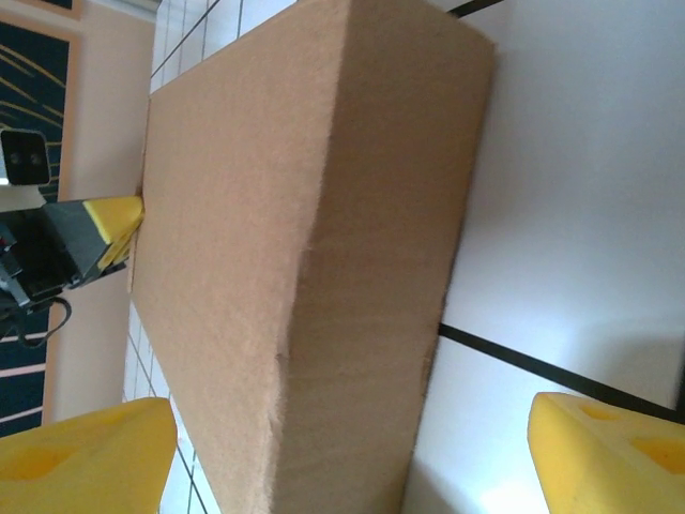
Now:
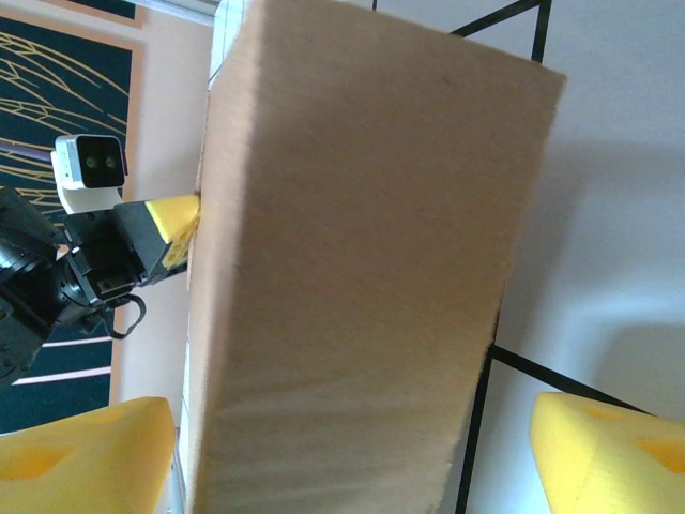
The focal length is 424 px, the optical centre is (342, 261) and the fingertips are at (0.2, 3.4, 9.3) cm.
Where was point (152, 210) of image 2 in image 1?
[91, 210]
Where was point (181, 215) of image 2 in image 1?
[123, 216]
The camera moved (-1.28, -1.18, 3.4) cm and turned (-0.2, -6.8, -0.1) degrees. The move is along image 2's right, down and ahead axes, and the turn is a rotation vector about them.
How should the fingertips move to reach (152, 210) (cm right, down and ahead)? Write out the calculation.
In image 1: (91, 210)
Lens distortion: small
Corrected for the turn = (91, 210) rotated by (0.2, 6.8, 0.1) degrees = (155, 211)
Disparity in x = 155 - 152 = 3 px, too small to triangulate
Estimated depth ~ 30.5 cm
Right of the camera = (x - centre x) * depth / focal length = (152 - 342) * 30.5 / 424 = -13.7 cm
Down from the camera = (y - centre y) * depth / focal length = (210 - 261) * 30.5 / 424 = -3.7 cm
From the fingertips = (right, down, depth) - fingertips = (-13.7, -3.7, 30.5) - (0.2, 3.4, 9.3) = (-13.9, -7.1, 21.2) cm
Between the fingers? no
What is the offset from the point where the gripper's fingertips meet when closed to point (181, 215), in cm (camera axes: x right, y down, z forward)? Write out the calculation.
In image 1: (123, 216)
Lens distortion: small
Corrected for the turn = (123, 216) rotated by (0.2, 6.8, 0.1) degrees = (183, 217)
Disparity in x = 183 - 181 = 2 px, too small to triangulate
Estimated depth ~ 30.9 cm
Right of the camera = (x - centre x) * depth / focal length = (181 - 342) * 30.9 / 424 = -11.7 cm
Down from the camera = (y - centre y) * depth / focal length = (215 - 261) * 30.9 / 424 = -3.4 cm
From the fingertips = (right, down, depth) - fingertips = (-11.7, -3.4, 30.9) - (0.2, 3.4, 9.3) = (-11.9, -6.8, 21.6) cm
Between the fingers? no
